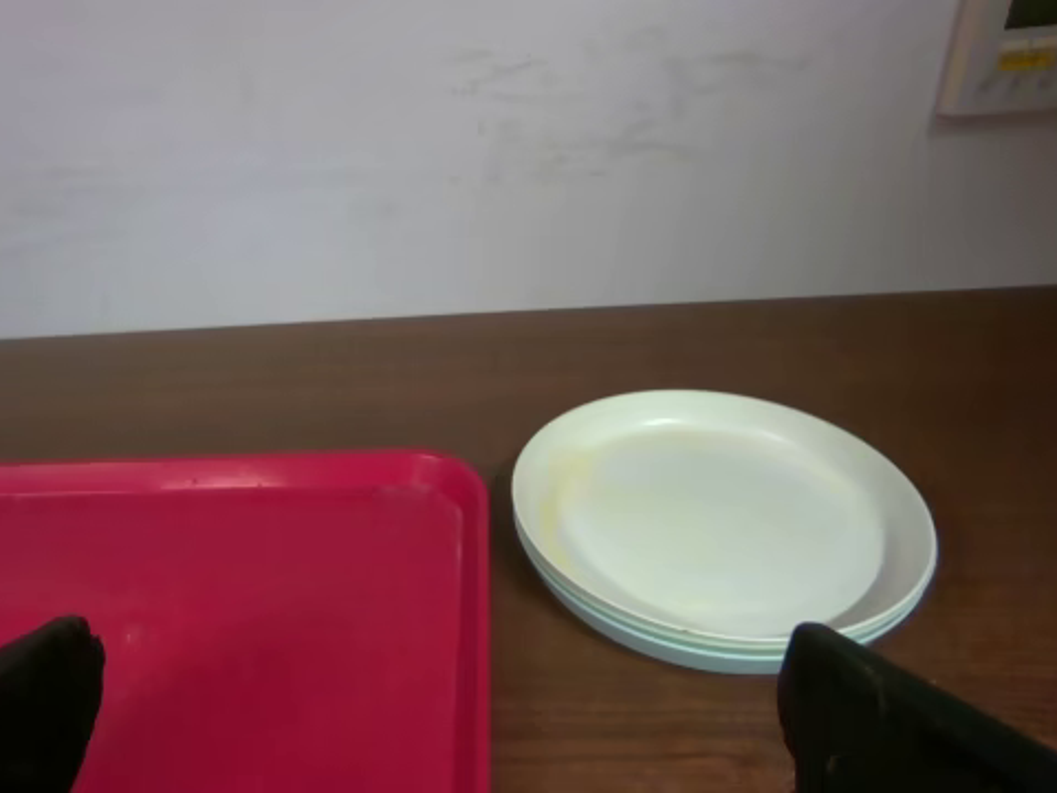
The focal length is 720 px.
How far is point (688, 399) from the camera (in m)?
0.420
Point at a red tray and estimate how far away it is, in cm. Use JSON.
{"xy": [274, 576], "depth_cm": 35.5}
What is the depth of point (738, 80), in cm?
53.2
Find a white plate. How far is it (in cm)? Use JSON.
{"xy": [714, 514], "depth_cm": 36.0}
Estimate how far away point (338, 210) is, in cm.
59.5
